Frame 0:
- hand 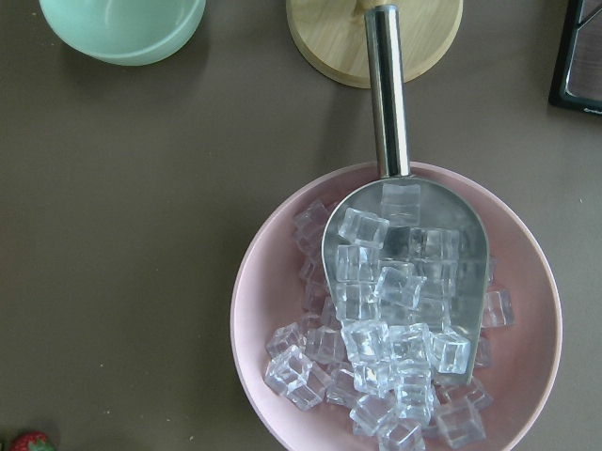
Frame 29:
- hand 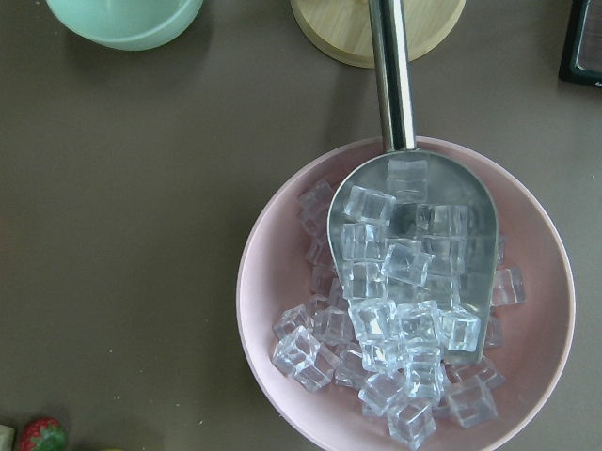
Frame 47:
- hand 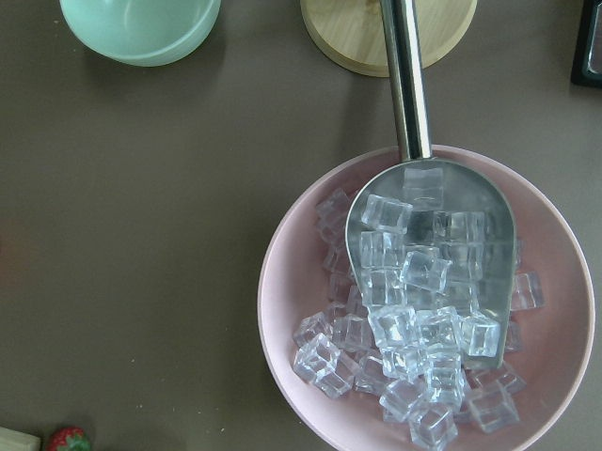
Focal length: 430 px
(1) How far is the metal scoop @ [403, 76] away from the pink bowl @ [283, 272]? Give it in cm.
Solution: 14.6 centimetres.
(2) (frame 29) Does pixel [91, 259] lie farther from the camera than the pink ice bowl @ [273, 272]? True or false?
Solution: True.
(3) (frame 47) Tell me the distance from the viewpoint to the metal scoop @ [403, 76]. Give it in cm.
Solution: 24.5 centimetres.
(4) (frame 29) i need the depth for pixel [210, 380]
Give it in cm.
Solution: 36.3 centimetres.
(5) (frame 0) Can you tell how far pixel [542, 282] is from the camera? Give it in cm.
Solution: 26.5 centimetres.
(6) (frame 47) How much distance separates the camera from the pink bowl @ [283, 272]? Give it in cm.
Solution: 29.8 centimetres.
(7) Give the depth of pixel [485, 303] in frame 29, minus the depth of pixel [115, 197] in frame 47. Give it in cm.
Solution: -13.6 centimetres.
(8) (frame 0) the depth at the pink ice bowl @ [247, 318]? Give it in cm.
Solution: 28.4 centimetres.
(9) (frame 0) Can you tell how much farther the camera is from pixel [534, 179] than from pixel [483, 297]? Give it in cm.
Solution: 10.6 centimetres.
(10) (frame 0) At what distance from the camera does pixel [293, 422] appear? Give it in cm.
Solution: 28.5 centimetres.
